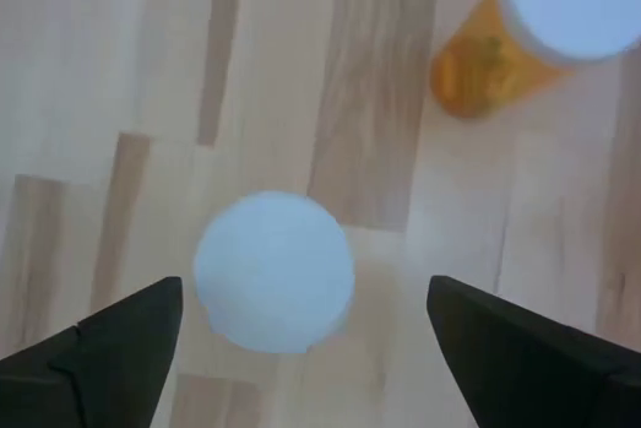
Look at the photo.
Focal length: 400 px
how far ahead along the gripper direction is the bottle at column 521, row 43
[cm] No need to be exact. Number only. 3
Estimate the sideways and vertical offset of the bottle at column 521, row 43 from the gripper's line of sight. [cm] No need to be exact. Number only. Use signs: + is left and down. [-6, -6]
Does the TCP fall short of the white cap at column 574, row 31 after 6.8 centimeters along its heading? No.
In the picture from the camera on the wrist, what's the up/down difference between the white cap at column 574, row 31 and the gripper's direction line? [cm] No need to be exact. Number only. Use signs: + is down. -7
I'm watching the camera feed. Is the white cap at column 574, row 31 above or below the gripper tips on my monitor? Above.
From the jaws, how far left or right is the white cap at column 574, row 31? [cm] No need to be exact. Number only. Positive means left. -8
